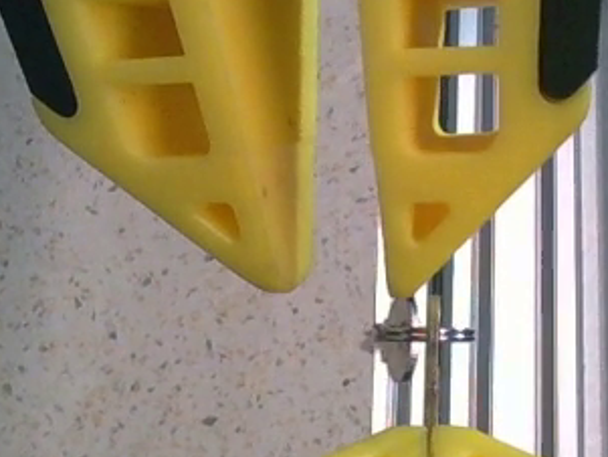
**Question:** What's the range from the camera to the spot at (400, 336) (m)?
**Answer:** 0.114 metres

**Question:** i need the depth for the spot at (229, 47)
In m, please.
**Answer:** 0.091 metres

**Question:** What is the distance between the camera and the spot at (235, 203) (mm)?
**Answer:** 101 millimetres

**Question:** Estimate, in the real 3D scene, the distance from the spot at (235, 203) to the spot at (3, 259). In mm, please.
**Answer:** 235 millimetres

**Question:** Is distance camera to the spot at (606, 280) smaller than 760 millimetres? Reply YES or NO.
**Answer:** YES

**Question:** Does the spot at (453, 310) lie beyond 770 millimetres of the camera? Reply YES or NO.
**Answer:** NO

